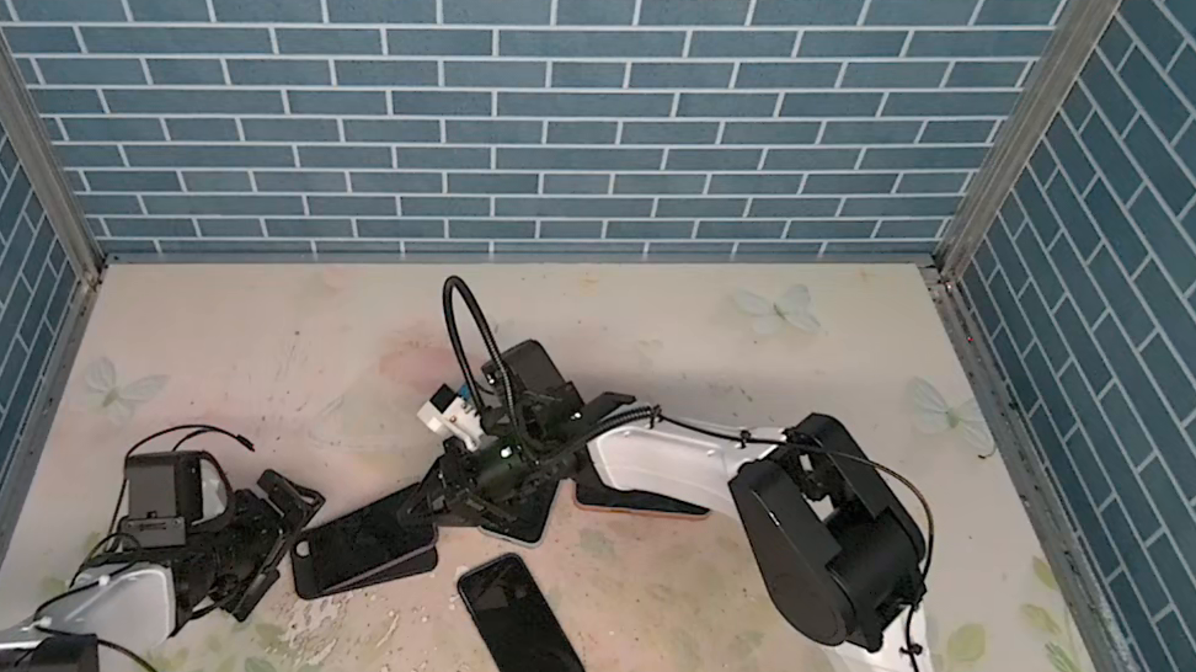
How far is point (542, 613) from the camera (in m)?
0.914
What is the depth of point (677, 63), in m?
1.044
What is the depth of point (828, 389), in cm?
110.7
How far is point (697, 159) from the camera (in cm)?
114.4
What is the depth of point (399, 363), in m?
1.131
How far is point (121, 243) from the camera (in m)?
1.256
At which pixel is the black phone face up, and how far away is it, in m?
(526, 644), 0.892 m
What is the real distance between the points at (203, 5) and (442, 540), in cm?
63.6
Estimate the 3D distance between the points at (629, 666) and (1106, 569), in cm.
54.5
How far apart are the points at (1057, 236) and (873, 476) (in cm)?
64.8
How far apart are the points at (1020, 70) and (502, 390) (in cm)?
74.4
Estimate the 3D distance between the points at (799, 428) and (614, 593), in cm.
38.2
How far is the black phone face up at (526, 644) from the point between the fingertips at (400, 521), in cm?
17.4
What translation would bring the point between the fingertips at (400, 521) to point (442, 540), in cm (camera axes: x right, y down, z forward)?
4.0, 3.1, 5.1
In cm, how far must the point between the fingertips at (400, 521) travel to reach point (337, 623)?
12.0
